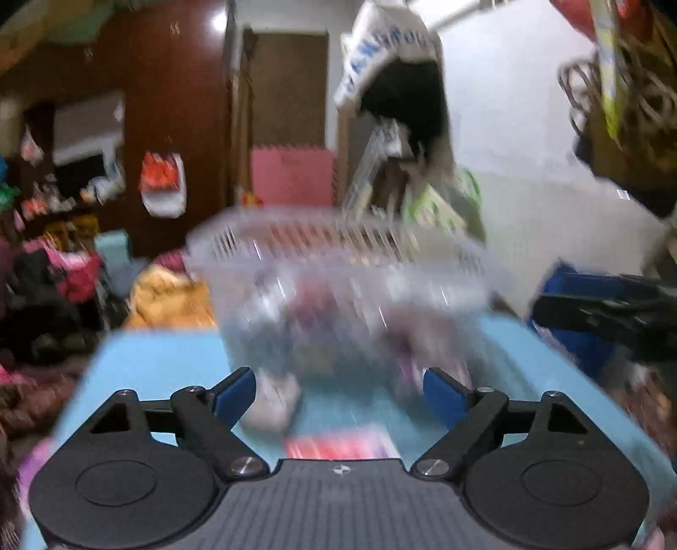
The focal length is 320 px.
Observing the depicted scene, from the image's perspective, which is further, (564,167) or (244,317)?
(564,167)

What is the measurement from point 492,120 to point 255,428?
115.5cm

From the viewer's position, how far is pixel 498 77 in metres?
0.79

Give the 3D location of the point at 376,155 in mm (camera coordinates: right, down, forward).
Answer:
(223, -854, 1715)

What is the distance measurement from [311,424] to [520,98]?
1069 millimetres

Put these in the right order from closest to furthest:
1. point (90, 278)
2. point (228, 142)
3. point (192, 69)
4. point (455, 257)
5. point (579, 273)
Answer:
1. point (455, 257)
2. point (579, 273)
3. point (90, 278)
4. point (192, 69)
5. point (228, 142)

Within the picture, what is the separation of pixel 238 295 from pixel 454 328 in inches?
7.34

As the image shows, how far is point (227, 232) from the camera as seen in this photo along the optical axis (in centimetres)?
32.8

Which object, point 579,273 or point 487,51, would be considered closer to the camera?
point 579,273

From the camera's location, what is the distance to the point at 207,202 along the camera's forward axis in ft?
6.90

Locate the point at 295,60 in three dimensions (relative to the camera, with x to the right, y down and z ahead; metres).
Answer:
(-0.374, -2.119, 2.168)

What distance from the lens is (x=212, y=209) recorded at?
213.7cm

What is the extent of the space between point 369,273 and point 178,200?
2.25 metres

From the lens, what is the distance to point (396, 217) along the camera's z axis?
1.59 meters

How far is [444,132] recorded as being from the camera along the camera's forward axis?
1175 mm

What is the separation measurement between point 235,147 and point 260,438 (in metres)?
2.58

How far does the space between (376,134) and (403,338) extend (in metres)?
1.83

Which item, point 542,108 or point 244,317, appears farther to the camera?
point 542,108

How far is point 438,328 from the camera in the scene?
26.7 cm

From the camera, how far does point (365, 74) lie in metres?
0.94

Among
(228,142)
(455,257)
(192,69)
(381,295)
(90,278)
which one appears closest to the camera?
(381,295)

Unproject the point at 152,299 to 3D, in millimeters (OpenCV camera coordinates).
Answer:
(-654, -6, 978)

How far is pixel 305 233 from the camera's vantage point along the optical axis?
15.36 inches
